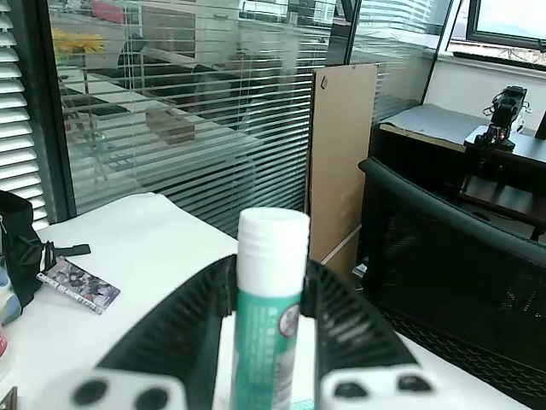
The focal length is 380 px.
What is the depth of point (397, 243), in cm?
67.3
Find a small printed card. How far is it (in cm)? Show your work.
Pixel: (66, 278)
Opposite edges: (50, 268), (111, 303)
Apparent span = √((111 − 50)² + (303 − 268)²) = 70 px
True span ≈ 9.6 cm
Depth = focal length × true span ÷ apparent span = 380 × 9.6 ÷ 70 = 52.1 cm
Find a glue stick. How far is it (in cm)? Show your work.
Pixel: (274, 234)
Opposite edges: (236, 308), (299, 311)
Apparent span = √((299 − 236)² + (311 − 308)²) = 63 px
True span ≈ 2.1 cm
Depth = focal length × true span ÷ apparent span = 380 × 2.1 ÷ 63 = 12.7 cm
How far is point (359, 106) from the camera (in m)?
1.458
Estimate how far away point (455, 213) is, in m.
0.533
